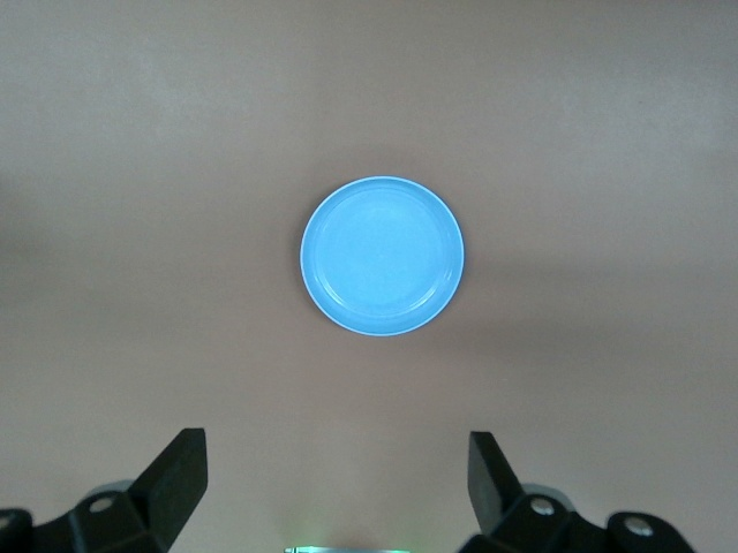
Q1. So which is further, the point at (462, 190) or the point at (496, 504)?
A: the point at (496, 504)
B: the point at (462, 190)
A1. B: the point at (462, 190)

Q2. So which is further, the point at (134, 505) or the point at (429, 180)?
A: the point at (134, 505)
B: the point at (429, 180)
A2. B: the point at (429, 180)

